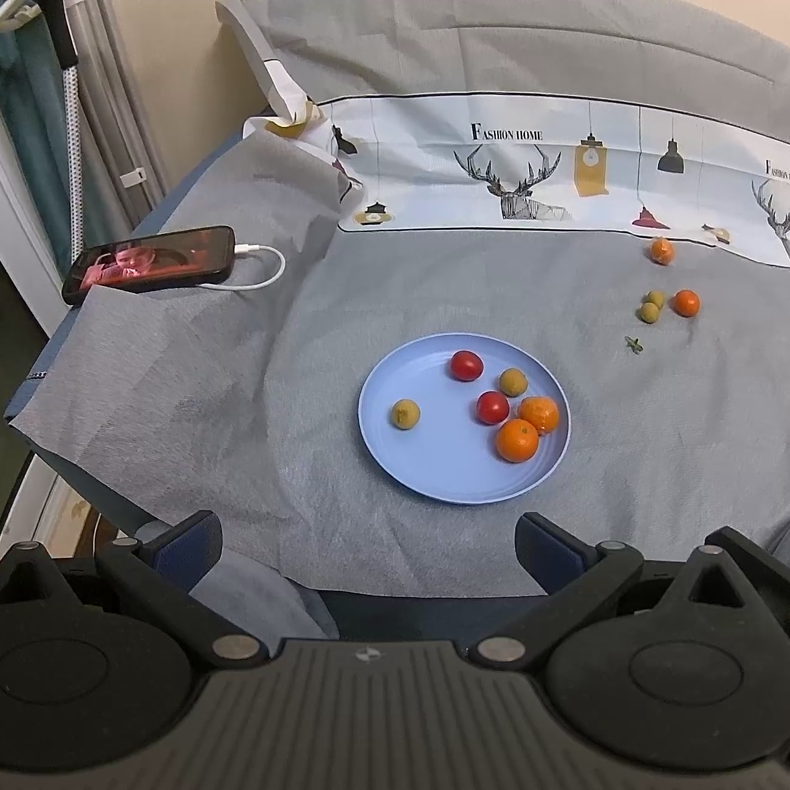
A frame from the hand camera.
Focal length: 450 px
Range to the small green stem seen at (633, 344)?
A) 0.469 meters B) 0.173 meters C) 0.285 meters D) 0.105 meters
A
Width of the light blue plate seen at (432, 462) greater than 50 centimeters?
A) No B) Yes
A
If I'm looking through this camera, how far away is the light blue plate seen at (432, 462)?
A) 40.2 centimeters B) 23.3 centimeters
A
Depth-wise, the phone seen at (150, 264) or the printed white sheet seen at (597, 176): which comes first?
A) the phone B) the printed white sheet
A
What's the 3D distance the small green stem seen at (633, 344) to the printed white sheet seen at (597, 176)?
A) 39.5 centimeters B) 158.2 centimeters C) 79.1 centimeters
A
